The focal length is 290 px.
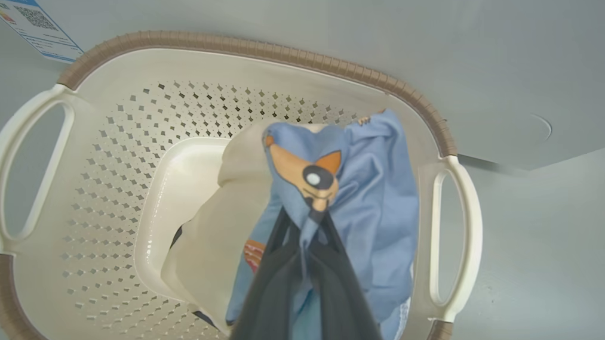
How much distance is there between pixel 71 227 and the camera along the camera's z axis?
0.736 ft

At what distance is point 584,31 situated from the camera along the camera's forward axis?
154 millimetres

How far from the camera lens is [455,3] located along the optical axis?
0.514 ft

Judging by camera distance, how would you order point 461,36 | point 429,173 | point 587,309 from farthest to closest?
point 587,309 → point 429,173 → point 461,36

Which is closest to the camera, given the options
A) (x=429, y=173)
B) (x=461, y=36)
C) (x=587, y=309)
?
(x=461, y=36)

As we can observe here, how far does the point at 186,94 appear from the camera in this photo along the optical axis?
26.8cm

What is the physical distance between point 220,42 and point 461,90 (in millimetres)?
189

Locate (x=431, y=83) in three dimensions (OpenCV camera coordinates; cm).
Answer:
(10.2, -6.8, 23.0)

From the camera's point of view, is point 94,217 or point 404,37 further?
point 94,217

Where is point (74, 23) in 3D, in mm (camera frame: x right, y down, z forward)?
(-192, -124, 239)

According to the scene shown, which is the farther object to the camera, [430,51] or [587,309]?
[587,309]

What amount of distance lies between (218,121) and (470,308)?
0.380 metres

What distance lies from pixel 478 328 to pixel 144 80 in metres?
0.461

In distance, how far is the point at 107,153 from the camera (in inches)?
9.95

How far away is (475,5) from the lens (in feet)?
0.507

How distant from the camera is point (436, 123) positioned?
0.230 meters

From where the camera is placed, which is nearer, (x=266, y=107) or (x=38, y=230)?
(x=38, y=230)

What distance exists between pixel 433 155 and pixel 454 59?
0.245 ft

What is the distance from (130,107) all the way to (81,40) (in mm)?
84

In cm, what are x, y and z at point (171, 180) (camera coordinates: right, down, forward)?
(-14.3, 1.2, 32.1)

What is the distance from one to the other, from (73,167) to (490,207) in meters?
0.479

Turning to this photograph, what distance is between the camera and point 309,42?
0.691 ft

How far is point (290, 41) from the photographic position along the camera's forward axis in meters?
0.214
